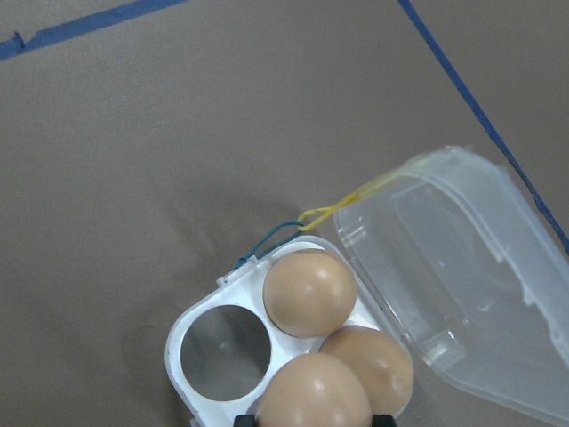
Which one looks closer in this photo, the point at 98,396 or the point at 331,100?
the point at 98,396

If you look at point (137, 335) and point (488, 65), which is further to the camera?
point (488, 65)

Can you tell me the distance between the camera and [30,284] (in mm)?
198

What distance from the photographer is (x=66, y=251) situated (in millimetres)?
207

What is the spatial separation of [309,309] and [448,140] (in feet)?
0.632

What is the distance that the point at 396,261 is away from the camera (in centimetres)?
26.3

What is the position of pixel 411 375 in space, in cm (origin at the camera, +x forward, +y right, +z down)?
(19.3, 5.9, 7.5)

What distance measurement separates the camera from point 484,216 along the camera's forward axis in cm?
12.9

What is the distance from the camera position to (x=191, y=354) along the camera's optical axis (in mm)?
211

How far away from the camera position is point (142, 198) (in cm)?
22.5

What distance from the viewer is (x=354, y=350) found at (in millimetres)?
196

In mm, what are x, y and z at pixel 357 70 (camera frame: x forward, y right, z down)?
(298, 53, -105)

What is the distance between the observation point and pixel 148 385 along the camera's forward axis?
0.669ft

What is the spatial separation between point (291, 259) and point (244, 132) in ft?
0.316

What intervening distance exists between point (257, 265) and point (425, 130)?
0.581 feet

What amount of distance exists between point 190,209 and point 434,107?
0.202 meters

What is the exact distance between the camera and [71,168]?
217mm

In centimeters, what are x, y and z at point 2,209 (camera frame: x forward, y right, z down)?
(20.2, -13.9, -0.3)

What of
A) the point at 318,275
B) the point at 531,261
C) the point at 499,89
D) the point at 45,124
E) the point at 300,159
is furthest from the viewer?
the point at 499,89

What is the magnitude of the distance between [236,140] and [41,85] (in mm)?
109

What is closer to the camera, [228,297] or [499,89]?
[228,297]

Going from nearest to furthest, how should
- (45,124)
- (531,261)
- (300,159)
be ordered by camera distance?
(531,261) → (45,124) → (300,159)
